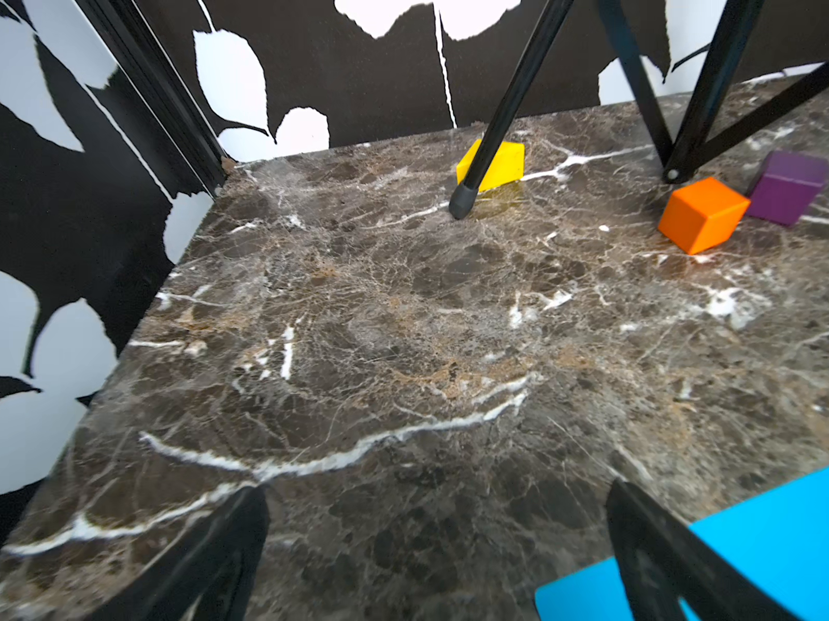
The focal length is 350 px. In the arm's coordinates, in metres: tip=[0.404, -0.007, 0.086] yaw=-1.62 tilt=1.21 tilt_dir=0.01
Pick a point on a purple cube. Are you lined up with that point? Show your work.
Purple cube: at (786, 186)
Where the gripper would land if lowered straight down: (457, 548)
Error right in the picture ~ 0.215 m
Error up in the picture ~ 0.166 m
Picture right, in the arm's axes = (cos(yaw), sin(yaw)) = (cos(-1.62), sin(-1.62)) = (-0.049, -0.999)
Picture up, in the arm's axes = (-sin(yaw), cos(yaw)) = (0.999, -0.049)
Move = error right * picture right + error up * picture up = 0.215 * (-0.049, -0.999) + 0.166 * (0.999, -0.049) = (0.155, -0.223) m
Target = tip + move = (0.404, -0.007) + (0.155, -0.223) = (0.559, -0.230) m
Length of the move = sqrt(0.155**2 + (-0.223)**2) = 0.272 m
Lined up (within 0.02 m)? 0.272 >= 0.02, so no
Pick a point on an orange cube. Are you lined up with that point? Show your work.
Orange cube: at (705, 216)
Where the gripper would land if lowered straight down: (457, 548)
Error right in the picture ~ 0.157 m
Error up in the picture ~ 0.146 m
Picture right, in the arm's axes = (cos(yaw), sin(yaw)) = (cos(-1.62), sin(-1.62)) = (-0.049, -0.999)
Picture up, in the arm's axes = (-sin(yaw), cos(yaw)) = (0.999, -0.049)
Move = error right * picture right + error up * picture up = 0.157 * (-0.049, -0.999) + 0.146 * (0.999, -0.049) = (0.138, -0.164) m
Target = tip + move = (0.404, -0.007) + (0.138, -0.164) = (0.542, -0.171) m
Length of the move = sqrt(0.138**2 + (-0.164)**2) = 0.214 m
Lined up (within 0.02 m)? 0.214 >= 0.02, so no
